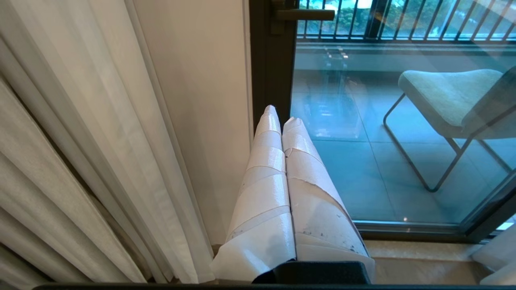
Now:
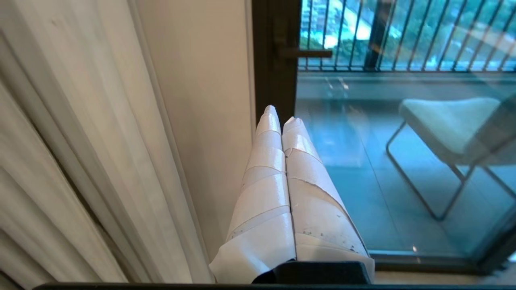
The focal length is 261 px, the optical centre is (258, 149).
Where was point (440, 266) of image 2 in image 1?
[431, 236]
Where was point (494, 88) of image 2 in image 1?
[497, 59]
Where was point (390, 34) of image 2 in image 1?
[392, 2]
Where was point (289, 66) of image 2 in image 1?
[287, 32]
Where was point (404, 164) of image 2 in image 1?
[401, 137]
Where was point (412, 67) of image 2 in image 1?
[414, 37]
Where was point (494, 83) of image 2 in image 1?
[497, 54]
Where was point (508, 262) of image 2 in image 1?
[496, 231]
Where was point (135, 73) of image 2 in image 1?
[125, 42]
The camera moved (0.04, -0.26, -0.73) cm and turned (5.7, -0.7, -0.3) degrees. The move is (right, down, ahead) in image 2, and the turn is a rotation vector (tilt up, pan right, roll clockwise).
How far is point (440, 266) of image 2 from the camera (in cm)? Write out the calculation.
Match in image 1: (431, 236)
Lens distortion: small
With the camera's turn undone = (431, 236) rotated by (-5.7, 0.7, 0.3) degrees = (442, 268)
Disparity in x = 442 - 440 = 2 px, too small to triangulate
Depth by eye ~ 114.8 cm
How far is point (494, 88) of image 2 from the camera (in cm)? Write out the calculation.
Match in image 1: (497, 59)
Lens distortion: too large to triangulate
Depth by eye ~ 72.7 cm
